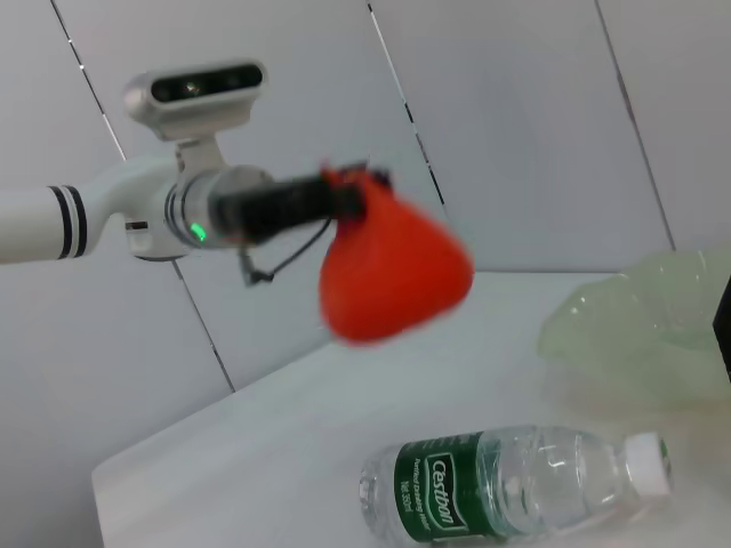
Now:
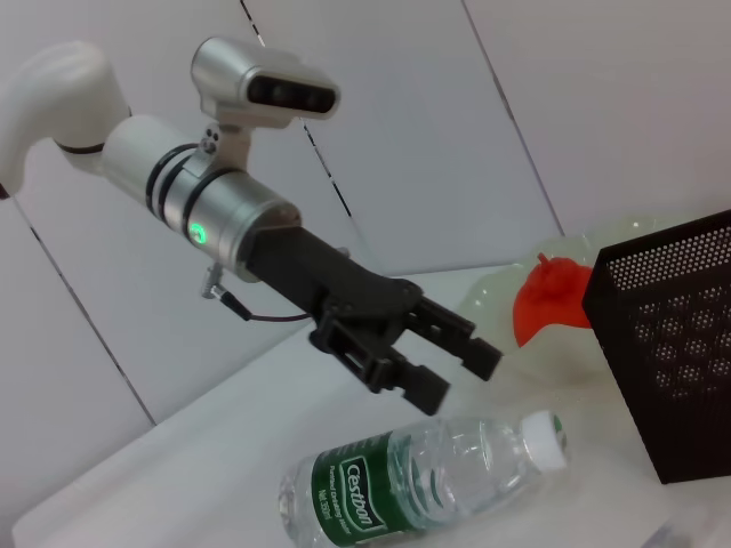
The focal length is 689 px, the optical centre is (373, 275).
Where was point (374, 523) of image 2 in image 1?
[455, 523]
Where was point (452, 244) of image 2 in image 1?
[549, 246]
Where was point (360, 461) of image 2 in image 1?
[447, 458]
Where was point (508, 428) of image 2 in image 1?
[609, 446]
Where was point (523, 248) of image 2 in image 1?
[630, 258]
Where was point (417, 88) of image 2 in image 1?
[532, 81]
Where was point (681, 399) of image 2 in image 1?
out of view
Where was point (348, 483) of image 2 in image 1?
[433, 479]
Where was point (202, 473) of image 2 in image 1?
[279, 445]
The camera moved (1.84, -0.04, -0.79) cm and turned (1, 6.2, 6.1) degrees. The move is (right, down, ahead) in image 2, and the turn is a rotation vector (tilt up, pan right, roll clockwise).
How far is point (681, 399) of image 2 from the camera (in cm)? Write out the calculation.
Same point in image 1: out of view, so can't triangulate
Estimated depth ~ 33.7 cm
